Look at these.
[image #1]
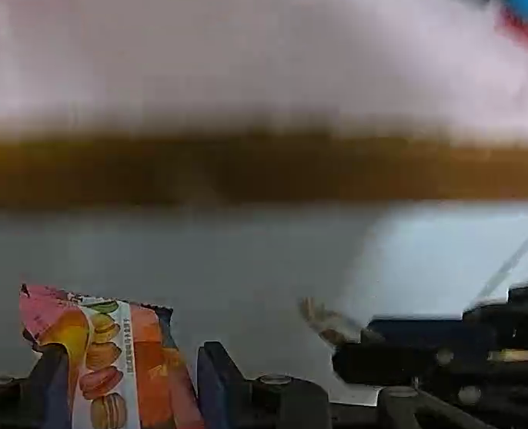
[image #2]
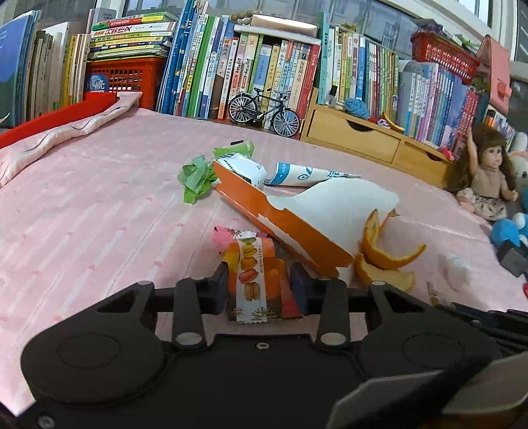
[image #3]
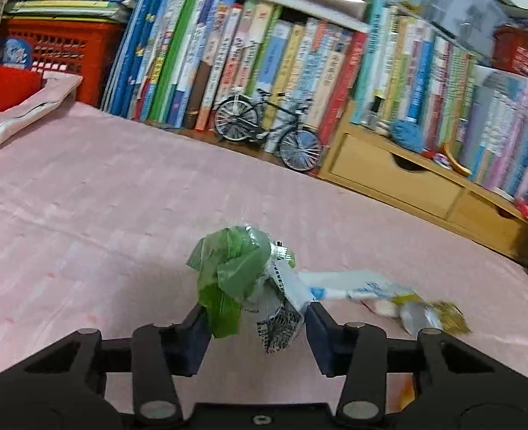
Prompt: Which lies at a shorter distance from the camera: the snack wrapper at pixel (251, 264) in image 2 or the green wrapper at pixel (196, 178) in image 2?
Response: The snack wrapper.

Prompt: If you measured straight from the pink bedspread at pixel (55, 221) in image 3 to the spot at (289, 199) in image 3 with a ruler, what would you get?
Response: Roughly 0.265 meters.

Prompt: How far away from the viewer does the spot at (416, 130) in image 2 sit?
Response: Roughly 0.535 meters.

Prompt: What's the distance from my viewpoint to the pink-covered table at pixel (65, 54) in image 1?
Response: Roughly 0.217 meters.

